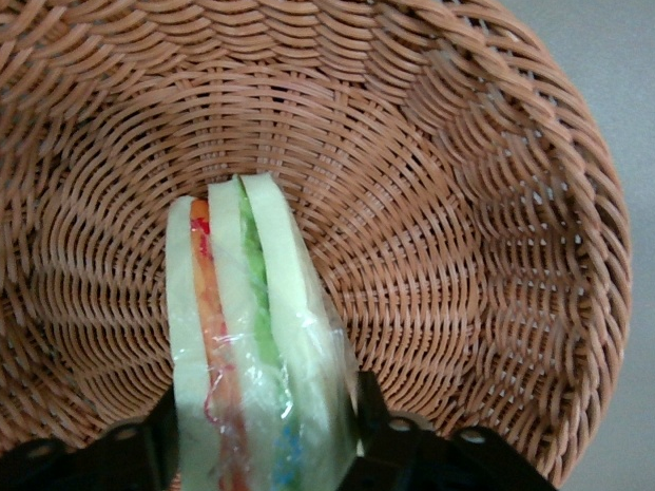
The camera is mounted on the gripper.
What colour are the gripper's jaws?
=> The gripper's jaws are black.
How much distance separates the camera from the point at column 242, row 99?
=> Approx. 169 millimetres.
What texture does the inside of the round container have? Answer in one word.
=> Woven
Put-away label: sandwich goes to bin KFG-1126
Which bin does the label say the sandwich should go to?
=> The label says it should go to bin KFG-1126.
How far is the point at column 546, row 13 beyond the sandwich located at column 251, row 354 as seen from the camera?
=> Approx. 44 millimetres.
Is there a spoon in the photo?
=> No, there isn't.
